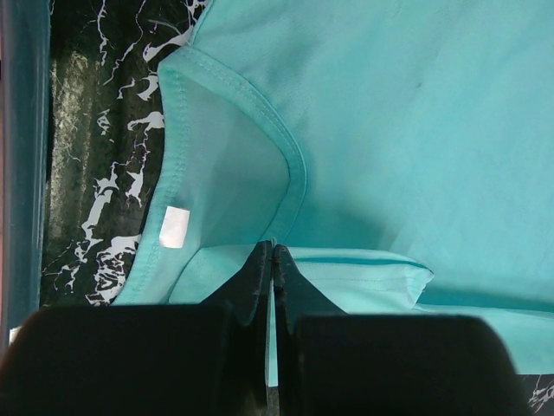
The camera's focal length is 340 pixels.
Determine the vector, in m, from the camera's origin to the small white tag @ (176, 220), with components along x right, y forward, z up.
[-0.063, 0.208, -0.006]
